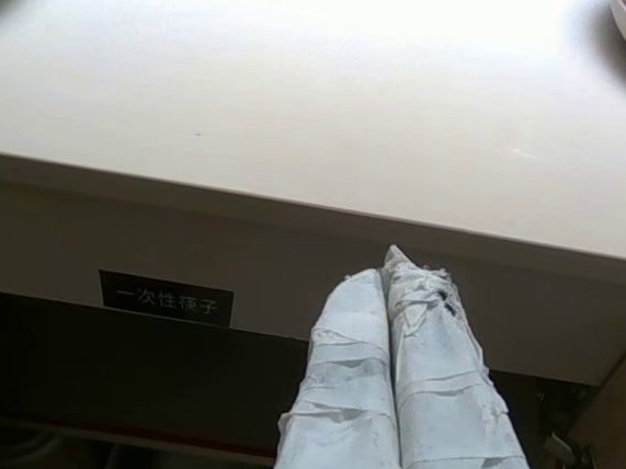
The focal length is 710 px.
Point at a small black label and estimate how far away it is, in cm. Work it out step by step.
Position in the image: (166, 297)
Edge pixels: (100, 288), (231, 310)
Size in the image = sqrt((231 - 100)^2 + (310 - 288)^2) = 133 px
Physical size ≈ 6.6 cm
Distance from the camera = focal length * physical size / size in the image = 710 * 6.6 / 133 = 35.2 cm
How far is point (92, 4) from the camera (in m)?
0.37
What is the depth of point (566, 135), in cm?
35.8
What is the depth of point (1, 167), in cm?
29.2
